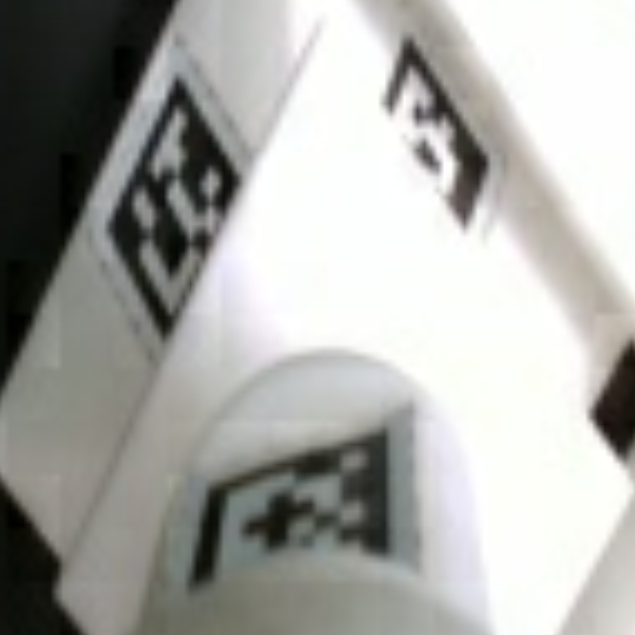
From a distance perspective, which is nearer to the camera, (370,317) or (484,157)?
(370,317)

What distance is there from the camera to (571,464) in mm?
172

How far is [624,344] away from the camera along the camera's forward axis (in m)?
0.196

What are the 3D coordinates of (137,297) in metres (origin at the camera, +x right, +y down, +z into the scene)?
(-0.032, -0.002, 0.188)

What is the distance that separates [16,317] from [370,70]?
7.1 cm

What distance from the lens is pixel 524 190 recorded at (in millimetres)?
190

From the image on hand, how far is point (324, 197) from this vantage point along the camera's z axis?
16.7 centimetres

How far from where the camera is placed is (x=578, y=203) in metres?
0.174

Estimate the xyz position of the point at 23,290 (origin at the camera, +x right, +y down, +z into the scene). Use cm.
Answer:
(-5.5, -0.3, 19.5)

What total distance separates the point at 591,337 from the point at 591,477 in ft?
0.086

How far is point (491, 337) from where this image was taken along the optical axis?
0.169 metres

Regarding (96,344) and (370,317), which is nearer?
(370,317)

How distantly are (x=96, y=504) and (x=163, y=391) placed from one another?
0.018 meters

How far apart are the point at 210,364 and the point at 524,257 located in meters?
0.059

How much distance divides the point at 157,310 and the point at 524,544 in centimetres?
6.7

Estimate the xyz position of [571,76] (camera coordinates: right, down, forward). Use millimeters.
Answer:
(40, -21, 172)

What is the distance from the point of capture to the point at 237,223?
6.62 inches

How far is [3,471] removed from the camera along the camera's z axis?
7.57 inches

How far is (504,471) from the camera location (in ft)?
0.560
